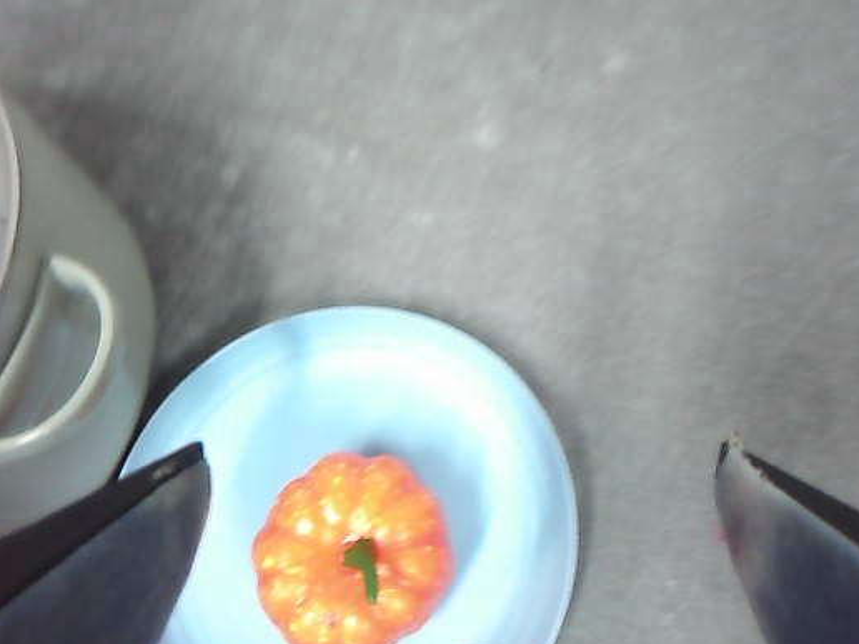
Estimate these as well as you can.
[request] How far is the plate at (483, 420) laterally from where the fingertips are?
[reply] 0.9 cm right
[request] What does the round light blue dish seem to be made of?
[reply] It seems to be made of smooth plastic.
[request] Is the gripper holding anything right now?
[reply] No, its jaws are open and nothing is held between them.
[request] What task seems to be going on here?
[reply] The gripper seems to be either about to pick up the toy pumpkin from the plate or to have just put it there.
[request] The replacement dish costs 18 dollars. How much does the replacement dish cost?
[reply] 18 dollars
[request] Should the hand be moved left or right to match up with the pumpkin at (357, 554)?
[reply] left
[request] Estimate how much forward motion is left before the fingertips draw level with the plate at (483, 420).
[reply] 19.5 cm
